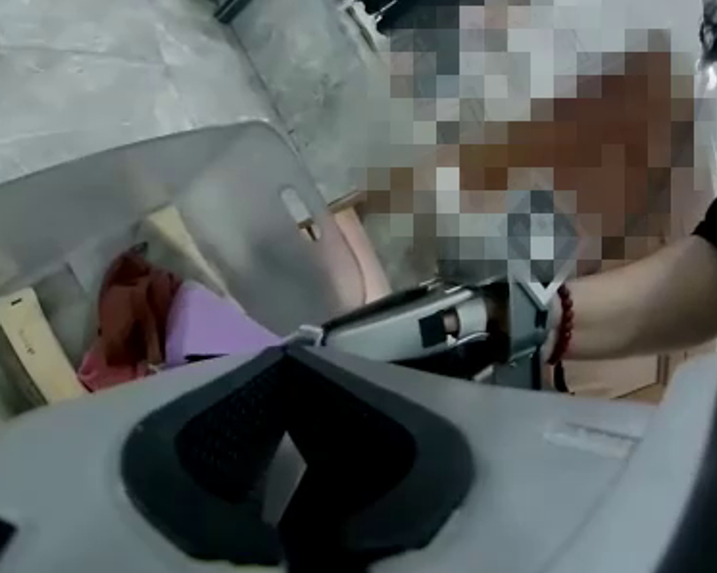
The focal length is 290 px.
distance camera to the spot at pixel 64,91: 214 millimetres
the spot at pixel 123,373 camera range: 250 millimetres
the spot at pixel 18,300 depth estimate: 176 millimetres
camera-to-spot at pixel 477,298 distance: 193 millimetres
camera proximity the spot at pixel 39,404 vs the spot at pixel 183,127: the spot at pixel 39,404
